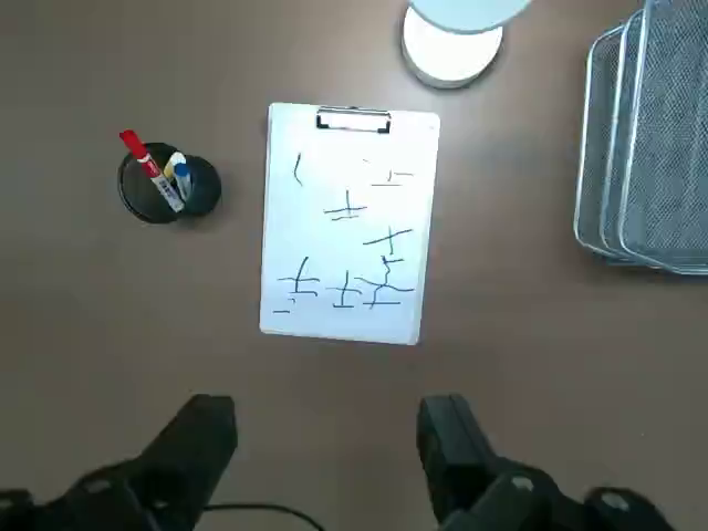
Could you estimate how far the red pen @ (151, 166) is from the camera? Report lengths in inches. The red pen @ (151, 166) is at a depth of 19.0 inches.
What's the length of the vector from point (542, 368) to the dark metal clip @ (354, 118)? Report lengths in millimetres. The straight-line distance between point (542, 368) and the dark metal clip @ (354, 118) is 429 millimetres.
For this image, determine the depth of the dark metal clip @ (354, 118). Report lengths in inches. From where the picture was taken, the dark metal clip @ (354, 118) is about 21.9 inches away.
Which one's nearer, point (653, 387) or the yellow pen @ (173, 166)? In this photo, of point (653, 387) and the yellow pen @ (173, 166), the one closer to the camera is the yellow pen @ (173, 166).
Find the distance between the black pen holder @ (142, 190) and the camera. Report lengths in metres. The depth of the black pen holder @ (142, 190) is 0.514 metres.
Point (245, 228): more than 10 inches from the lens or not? yes
